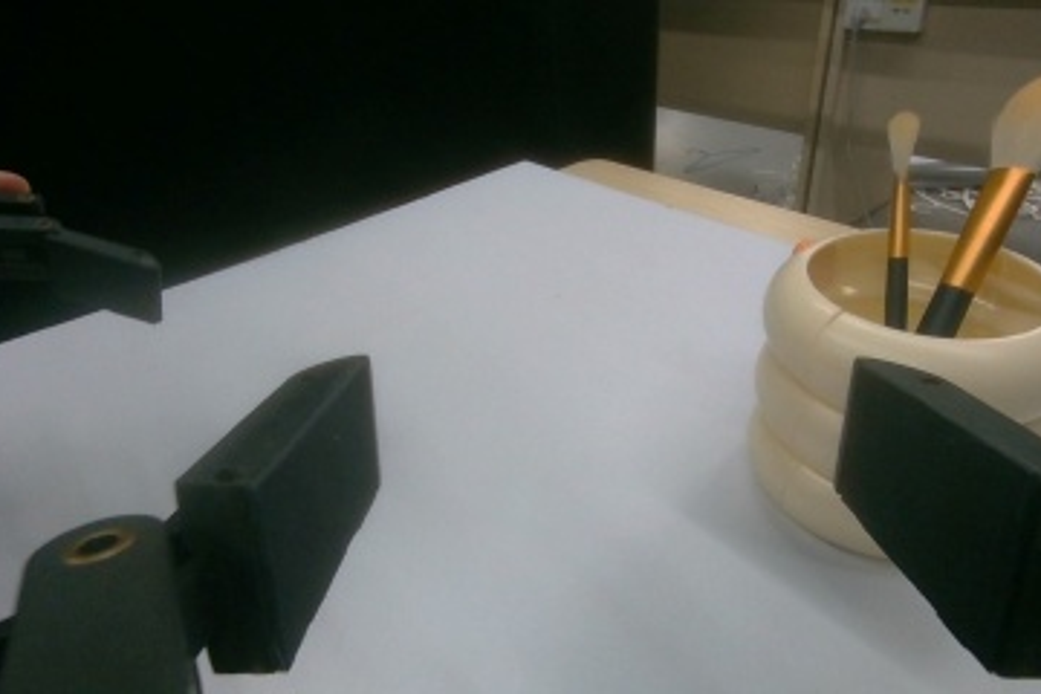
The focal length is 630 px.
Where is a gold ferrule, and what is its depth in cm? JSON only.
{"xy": [1007, 183], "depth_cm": 22.0}
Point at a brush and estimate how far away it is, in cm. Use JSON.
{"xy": [1036, 122], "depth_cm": 21.6}
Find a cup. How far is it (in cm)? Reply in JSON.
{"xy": [1016, 360], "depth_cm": 18.6}
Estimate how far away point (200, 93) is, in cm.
65.0
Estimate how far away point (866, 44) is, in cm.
143.3
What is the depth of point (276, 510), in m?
0.065
